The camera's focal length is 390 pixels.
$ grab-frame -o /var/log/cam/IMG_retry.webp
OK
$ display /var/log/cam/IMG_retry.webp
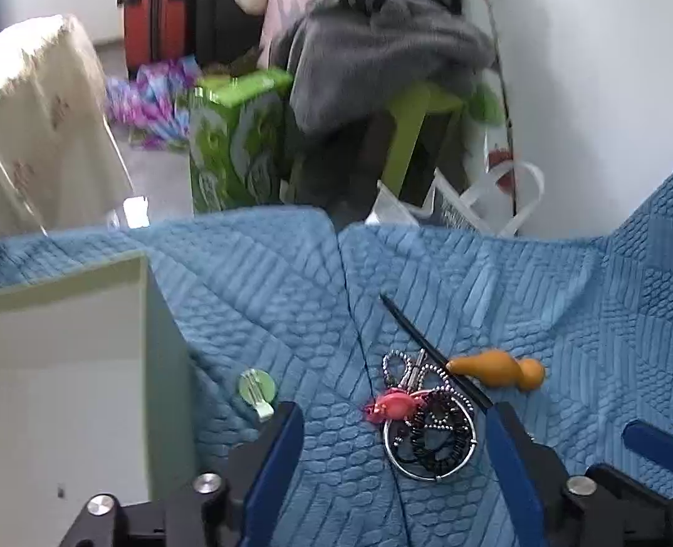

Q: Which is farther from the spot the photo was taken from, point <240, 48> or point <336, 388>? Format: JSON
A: {"estimate": "point <240, 48>"}
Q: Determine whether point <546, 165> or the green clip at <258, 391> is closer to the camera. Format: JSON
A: {"estimate": "green clip at <258, 391>"}
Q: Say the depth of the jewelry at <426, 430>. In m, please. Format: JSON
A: {"estimate_m": 0.244}
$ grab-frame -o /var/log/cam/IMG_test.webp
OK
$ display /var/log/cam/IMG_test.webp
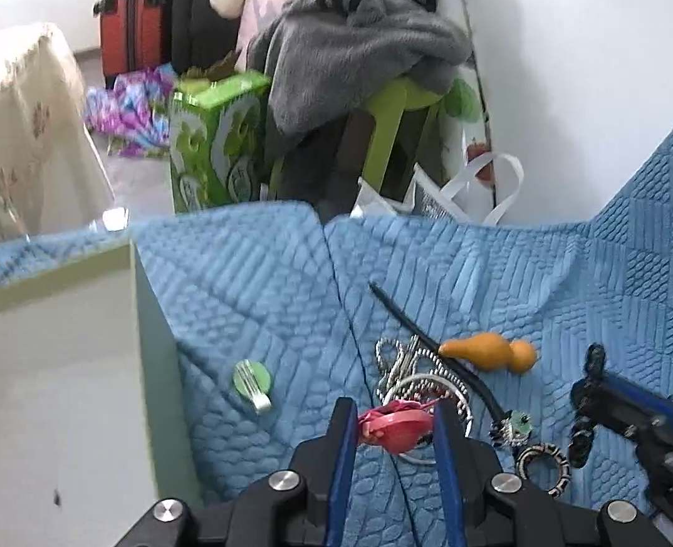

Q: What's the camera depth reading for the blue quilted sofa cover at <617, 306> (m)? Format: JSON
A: {"estimate_m": 0.377}
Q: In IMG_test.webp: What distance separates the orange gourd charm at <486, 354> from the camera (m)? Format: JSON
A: {"estimate_m": 0.266}
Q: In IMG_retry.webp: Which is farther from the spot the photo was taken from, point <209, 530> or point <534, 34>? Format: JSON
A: {"estimate": "point <534, 34>"}
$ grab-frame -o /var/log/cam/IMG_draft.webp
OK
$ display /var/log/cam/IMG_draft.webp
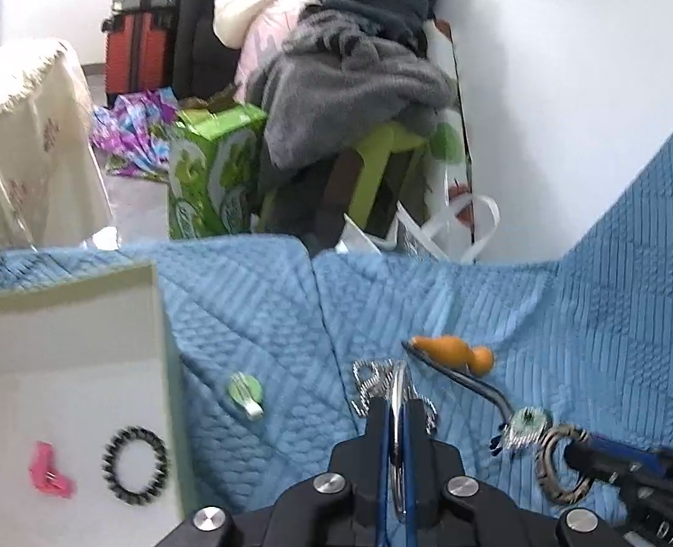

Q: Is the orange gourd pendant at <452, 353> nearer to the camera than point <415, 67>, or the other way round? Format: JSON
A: {"estimate": "orange gourd pendant at <452, 353>"}
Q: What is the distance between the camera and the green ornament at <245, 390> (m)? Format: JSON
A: {"estimate_m": 0.269}
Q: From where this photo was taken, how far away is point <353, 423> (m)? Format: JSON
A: {"estimate_m": 0.279}
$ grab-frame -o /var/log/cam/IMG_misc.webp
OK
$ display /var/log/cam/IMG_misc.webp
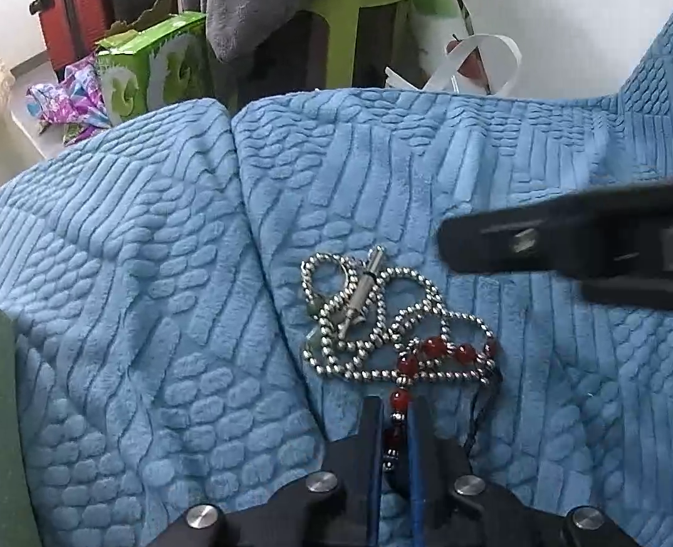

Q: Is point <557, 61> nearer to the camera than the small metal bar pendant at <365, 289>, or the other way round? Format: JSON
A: {"estimate": "small metal bar pendant at <365, 289>"}
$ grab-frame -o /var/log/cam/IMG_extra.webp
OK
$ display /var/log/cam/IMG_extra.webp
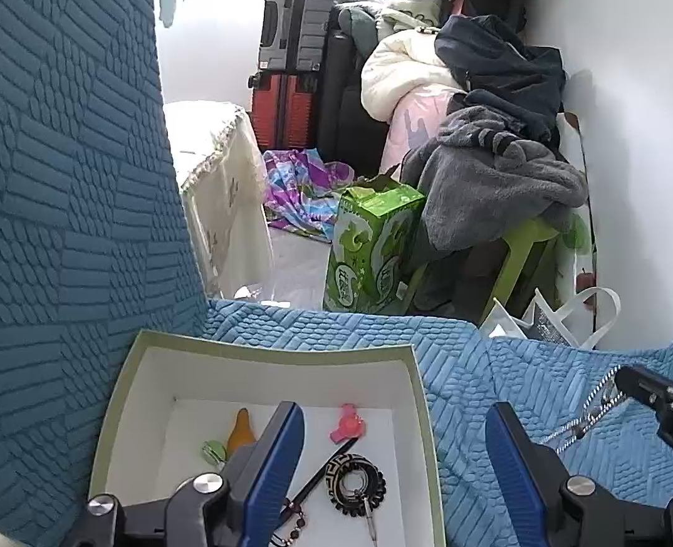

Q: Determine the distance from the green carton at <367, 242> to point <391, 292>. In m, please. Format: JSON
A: {"estimate_m": 0.269}
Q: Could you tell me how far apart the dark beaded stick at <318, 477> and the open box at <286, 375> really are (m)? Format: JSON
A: {"estimate_m": 0.101}
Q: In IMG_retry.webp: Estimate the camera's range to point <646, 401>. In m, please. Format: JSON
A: {"estimate_m": 0.293}
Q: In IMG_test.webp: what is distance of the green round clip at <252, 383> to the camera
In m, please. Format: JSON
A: {"estimate_m": 0.236}
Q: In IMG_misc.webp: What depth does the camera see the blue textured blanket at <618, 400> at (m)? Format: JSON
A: {"estimate_m": 0.130}
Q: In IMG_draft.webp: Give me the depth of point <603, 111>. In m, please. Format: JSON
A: {"estimate_m": 0.482}
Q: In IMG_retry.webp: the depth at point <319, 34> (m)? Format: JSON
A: {"estimate_m": 0.572}
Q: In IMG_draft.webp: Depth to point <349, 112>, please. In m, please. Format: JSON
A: {"estimate_m": 0.590}
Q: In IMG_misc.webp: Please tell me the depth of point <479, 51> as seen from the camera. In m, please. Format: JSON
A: {"estimate_m": 0.566}
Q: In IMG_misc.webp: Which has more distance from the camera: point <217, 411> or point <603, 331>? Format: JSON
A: {"estimate": "point <603, 331>"}
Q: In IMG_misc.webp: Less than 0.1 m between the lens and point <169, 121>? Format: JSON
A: {"estimate": false}
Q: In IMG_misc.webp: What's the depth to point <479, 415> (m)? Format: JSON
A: {"estimate_m": 0.125}
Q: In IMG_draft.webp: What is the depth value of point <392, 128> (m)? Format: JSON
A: {"estimate_m": 0.630}
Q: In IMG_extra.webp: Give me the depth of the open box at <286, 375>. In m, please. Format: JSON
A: {"estimate_m": 0.327}
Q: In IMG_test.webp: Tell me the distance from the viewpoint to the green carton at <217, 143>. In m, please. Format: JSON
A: {"estimate_m": 0.662}
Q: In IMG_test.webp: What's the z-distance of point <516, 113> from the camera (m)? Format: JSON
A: {"estimate_m": 0.656}
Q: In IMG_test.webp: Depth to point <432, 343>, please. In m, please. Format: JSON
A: {"estimate_m": 0.284}
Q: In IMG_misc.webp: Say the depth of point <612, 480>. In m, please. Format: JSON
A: {"estimate_m": 0.109}
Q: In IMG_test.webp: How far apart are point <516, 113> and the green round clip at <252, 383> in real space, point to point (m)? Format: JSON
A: {"estimate_m": 0.699}
